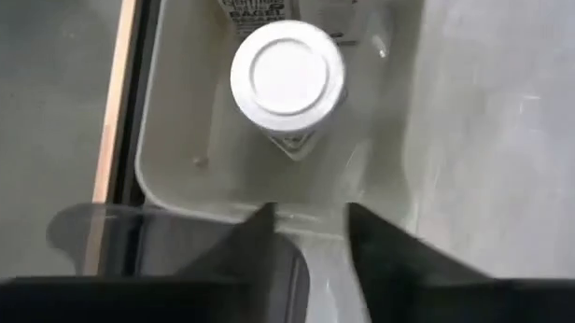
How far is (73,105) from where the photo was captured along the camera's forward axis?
1159 mm

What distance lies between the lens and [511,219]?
207 millimetres

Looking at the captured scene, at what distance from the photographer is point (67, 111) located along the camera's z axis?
1.16m

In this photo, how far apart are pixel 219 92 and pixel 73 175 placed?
1.20 m

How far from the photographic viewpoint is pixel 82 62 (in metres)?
1.16

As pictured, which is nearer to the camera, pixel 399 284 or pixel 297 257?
pixel 399 284

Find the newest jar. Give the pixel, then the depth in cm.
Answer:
[289,75], 11.0 cm

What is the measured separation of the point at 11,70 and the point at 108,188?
1.42 meters

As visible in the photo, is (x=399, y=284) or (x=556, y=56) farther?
(x=556, y=56)

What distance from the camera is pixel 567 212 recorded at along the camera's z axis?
0.667 ft

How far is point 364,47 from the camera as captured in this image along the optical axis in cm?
22.1

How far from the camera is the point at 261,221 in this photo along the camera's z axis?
8.6 cm

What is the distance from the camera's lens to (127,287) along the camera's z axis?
0.03 m

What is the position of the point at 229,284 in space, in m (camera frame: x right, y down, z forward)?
(-0.009, 0.018, 0.045)

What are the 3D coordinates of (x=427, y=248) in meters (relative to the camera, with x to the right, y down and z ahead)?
(0.033, 0.021, 0.071)

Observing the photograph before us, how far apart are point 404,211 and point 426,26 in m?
0.13

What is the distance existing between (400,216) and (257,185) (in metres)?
0.11

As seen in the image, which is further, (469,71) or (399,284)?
(469,71)
